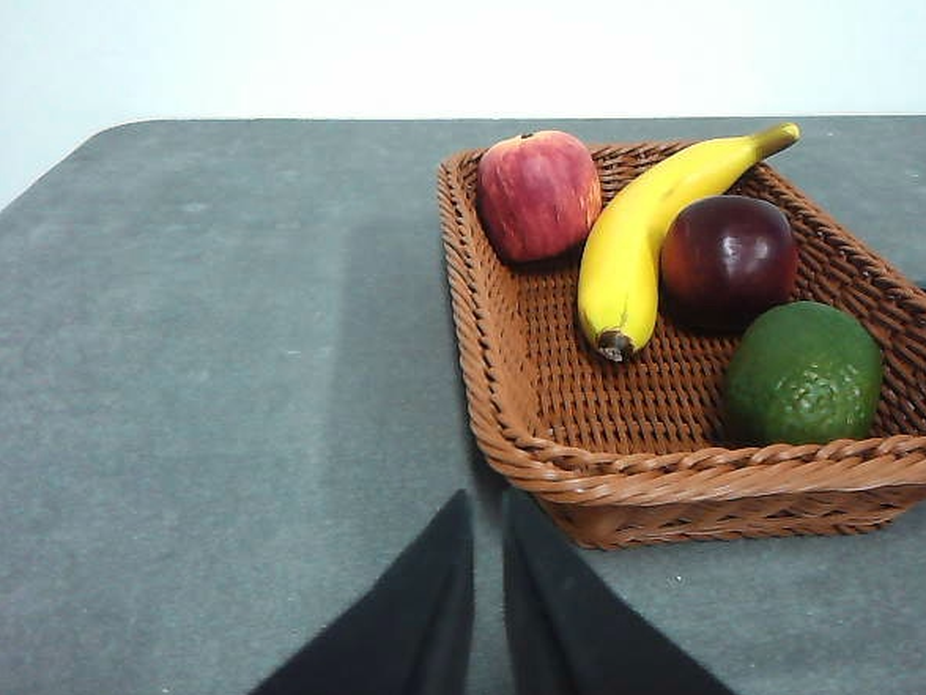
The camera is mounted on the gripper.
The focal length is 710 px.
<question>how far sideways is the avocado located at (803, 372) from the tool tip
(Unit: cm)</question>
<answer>Right: 11.4 cm</answer>
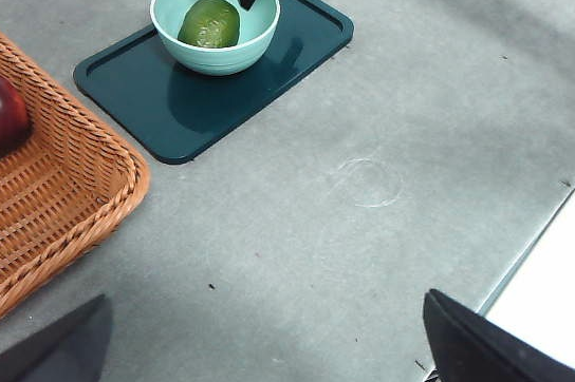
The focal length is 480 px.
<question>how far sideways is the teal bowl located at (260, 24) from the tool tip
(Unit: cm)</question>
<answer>Left: 1.1 cm</answer>
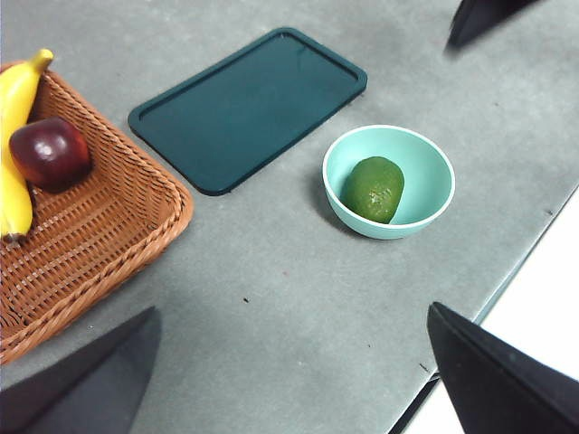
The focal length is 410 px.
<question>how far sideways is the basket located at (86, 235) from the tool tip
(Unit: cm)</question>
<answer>Left: 19.7 cm</answer>
